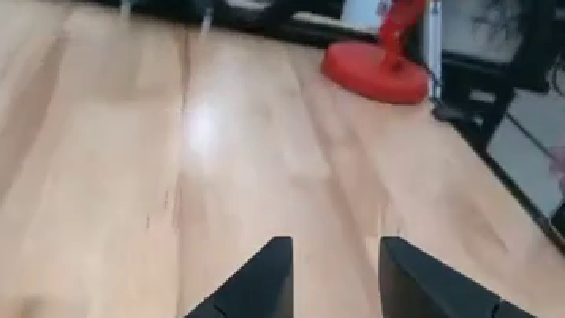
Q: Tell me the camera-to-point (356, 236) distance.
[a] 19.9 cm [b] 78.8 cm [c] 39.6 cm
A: [c]
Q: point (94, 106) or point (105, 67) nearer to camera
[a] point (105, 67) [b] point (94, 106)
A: [b]
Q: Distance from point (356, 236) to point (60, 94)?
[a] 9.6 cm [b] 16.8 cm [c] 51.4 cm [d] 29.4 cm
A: [d]
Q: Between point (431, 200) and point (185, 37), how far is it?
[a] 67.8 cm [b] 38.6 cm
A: [b]
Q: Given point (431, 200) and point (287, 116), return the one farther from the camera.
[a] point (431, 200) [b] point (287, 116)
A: [b]
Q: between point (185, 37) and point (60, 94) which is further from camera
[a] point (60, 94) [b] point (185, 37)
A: [b]
